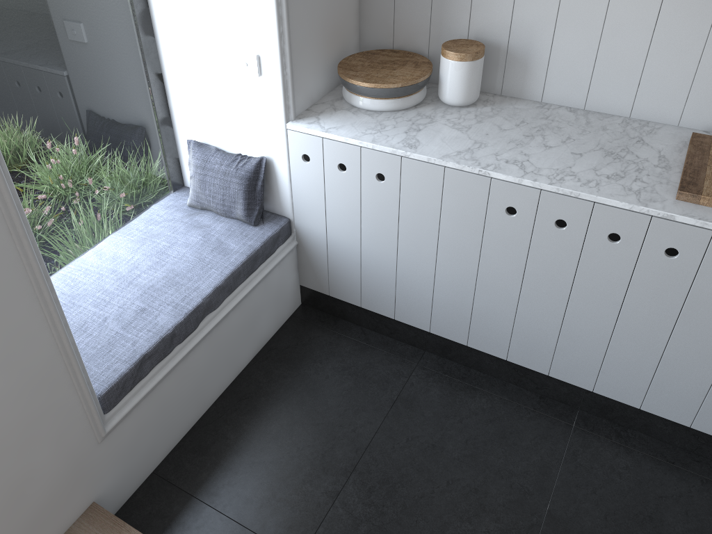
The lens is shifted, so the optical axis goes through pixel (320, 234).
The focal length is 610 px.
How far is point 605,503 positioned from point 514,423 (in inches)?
14.8

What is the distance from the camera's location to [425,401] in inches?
90.5

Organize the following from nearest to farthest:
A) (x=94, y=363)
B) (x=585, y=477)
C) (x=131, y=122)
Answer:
(x=94, y=363), (x=585, y=477), (x=131, y=122)

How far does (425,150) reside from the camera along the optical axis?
2.03 metres

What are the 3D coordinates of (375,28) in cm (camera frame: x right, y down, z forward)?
(22, -83, 248)

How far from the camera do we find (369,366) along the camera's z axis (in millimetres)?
2450

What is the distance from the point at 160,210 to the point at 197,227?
24cm

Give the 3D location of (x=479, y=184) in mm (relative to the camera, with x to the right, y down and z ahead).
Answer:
(503, -157, 1948)

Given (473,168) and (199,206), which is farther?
(199,206)

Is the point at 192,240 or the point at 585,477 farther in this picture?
the point at 192,240

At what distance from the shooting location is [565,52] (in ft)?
7.05

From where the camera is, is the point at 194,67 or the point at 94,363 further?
the point at 194,67

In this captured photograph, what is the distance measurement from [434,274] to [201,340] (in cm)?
87

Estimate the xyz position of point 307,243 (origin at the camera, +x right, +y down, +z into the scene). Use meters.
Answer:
(-0.05, 0.04, 2.52)

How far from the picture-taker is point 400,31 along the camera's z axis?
2.43 m

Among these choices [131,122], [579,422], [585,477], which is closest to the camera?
[585,477]

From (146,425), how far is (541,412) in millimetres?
1394

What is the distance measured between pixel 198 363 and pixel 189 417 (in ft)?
0.70

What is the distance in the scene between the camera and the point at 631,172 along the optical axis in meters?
1.87

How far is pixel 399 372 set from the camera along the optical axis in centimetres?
242

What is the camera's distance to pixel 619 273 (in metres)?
1.86

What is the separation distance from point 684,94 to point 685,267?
2.12 ft

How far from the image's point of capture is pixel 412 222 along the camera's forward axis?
2172 millimetres
